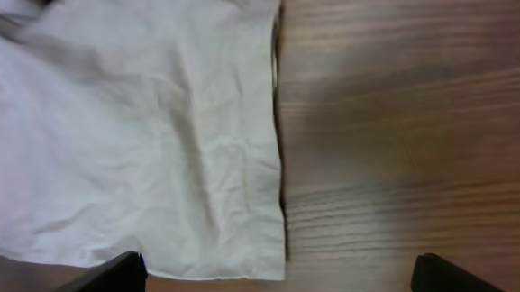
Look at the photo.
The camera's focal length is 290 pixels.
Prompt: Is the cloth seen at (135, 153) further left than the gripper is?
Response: Yes.

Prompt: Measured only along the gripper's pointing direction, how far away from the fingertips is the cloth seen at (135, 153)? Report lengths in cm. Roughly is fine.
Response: 20 cm.

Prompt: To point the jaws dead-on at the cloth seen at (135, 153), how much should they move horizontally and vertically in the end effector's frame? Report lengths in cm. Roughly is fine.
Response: 15 cm left, 4 cm down.

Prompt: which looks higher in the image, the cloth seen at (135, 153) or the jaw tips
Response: The cloth seen at (135, 153).

